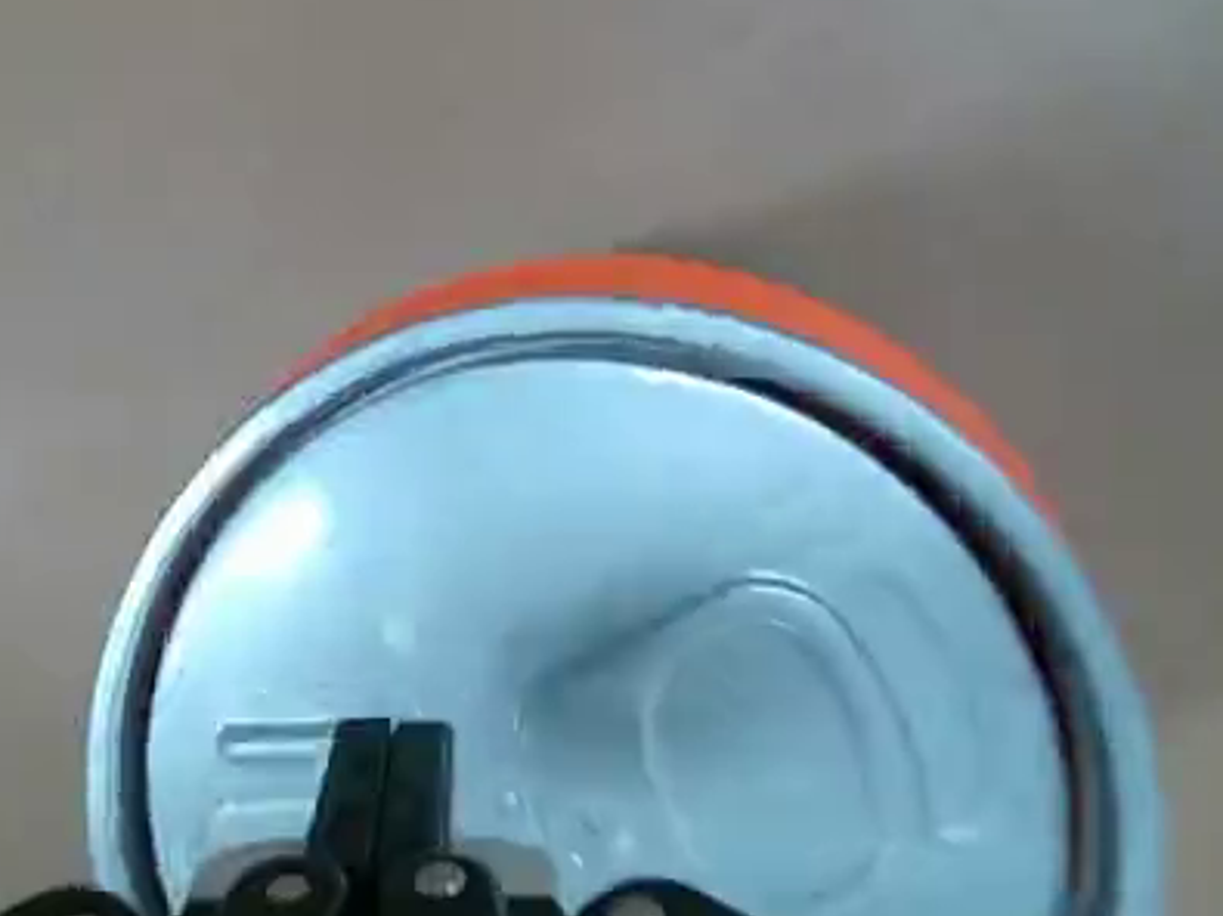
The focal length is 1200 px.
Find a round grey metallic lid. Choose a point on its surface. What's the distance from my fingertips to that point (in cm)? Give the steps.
Where the fingertips would meet: at (402, 771), depth ≈ 15.6 cm
Round grey metallic lid: at (735, 669), depth ≈ 16.3 cm
Forward = object depth - fingertip depth = 16.3 - 15.6 = 0.7 cm
Right of the fingertips ≈ 4.5 cm
Down from the fingertips ≈ -1.1 cm
Total distance = √(forward² + right² + down²) = √(0.7² + 4.5² + (-1.1)²) = 4.7 cm
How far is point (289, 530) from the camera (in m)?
0.171
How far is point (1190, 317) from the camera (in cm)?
35.2
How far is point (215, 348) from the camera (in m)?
0.409
